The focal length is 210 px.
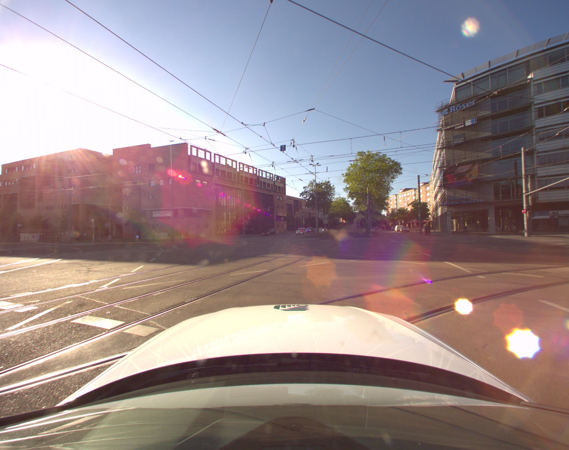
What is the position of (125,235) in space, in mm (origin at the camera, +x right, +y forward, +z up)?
(-37361, 48892, -2653)

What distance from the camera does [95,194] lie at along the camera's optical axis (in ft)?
170

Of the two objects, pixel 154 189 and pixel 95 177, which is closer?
pixel 154 189

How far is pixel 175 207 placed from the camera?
4538 cm

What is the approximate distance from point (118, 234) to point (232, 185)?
34350mm

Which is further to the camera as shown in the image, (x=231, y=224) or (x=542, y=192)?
(x=231, y=224)

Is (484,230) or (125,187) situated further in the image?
(125,187)

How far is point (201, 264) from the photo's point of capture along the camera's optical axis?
33.3ft

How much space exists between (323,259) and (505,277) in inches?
255

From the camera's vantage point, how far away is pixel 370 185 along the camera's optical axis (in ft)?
137

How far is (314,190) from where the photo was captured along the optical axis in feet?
174

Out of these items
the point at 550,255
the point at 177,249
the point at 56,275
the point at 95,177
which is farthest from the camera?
the point at 95,177

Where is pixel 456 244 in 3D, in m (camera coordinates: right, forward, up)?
(12.86, 16.31, -1.59)

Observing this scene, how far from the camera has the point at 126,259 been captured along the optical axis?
43.4ft

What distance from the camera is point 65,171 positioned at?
168 feet

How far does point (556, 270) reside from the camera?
680 centimetres

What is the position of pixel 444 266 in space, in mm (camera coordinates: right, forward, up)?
(5784, 7877, -1570)

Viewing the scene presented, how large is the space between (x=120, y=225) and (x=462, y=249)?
67.5 metres

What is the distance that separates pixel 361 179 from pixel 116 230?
212 feet

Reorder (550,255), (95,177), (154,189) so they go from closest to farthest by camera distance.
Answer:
1. (550,255)
2. (154,189)
3. (95,177)

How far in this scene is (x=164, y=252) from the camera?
1674cm

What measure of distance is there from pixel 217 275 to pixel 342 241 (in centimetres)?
1915

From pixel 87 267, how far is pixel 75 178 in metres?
57.3
